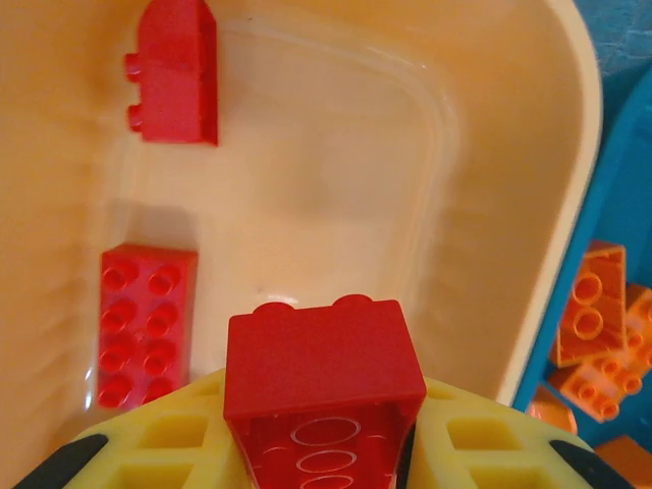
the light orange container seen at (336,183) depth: 16.6 centimetres
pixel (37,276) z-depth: 13.0 centimetres
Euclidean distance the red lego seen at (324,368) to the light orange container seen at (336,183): 11.1 centimetres
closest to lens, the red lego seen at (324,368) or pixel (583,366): the red lego seen at (324,368)
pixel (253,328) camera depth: 7.3 centimetres
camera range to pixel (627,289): 19.0 centimetres
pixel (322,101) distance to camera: 15.9 centimetres
